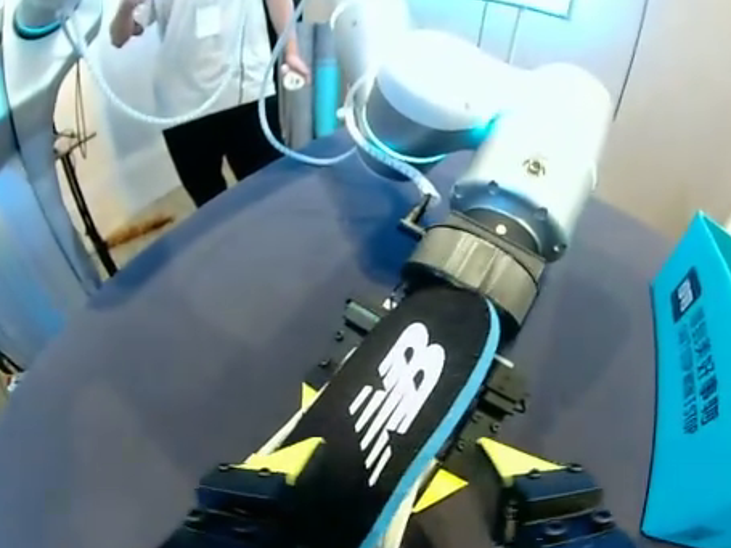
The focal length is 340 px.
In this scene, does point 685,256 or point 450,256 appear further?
point 685,256

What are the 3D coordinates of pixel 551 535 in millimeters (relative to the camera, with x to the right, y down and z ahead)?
(41, 57, 50)

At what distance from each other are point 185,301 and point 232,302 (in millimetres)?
59

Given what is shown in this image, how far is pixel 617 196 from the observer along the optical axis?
51.56 inches

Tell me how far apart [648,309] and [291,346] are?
1.448 ft

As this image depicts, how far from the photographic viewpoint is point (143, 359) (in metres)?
0.276

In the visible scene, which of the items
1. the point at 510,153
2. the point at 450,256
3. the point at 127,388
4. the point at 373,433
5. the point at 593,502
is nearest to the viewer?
the point at 593,502

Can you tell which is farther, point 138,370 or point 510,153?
point 138,370

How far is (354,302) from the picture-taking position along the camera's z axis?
22.7 centimetres

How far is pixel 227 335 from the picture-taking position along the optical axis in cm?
30.1

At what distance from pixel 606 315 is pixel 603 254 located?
0.136 m

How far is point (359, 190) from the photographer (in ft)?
1.617

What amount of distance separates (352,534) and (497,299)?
110 mm

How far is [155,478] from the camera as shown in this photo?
7.68 inches

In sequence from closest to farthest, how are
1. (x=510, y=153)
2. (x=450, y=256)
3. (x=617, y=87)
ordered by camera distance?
(x=450, y=256) → (x=510, y=153) → (x=617, y=87)

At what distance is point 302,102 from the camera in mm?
2198

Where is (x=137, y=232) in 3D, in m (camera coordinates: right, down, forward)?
(-1.407, -0.302, 1.736)

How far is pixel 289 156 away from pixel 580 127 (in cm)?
49.8

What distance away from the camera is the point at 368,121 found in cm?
29.8

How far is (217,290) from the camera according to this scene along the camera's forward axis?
34.4 centimetres

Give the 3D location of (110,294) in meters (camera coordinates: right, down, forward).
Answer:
(-0.326, 0.013, 0.340)

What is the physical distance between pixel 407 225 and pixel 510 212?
0.074 meters

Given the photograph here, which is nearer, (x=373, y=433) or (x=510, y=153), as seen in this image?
(x=373, y=433)
